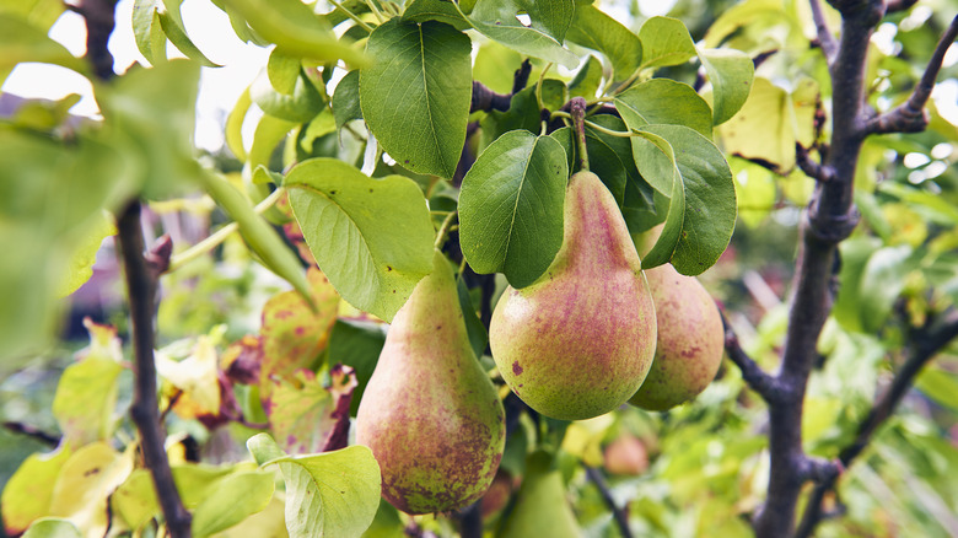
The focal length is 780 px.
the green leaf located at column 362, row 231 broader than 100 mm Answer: No
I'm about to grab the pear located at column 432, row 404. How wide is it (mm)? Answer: 62 mm
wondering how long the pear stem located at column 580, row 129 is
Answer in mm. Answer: 32 mm
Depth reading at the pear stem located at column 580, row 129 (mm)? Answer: 336 mm
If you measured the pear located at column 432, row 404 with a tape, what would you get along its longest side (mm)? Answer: 111 mm
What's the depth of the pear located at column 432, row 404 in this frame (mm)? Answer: 333 mm
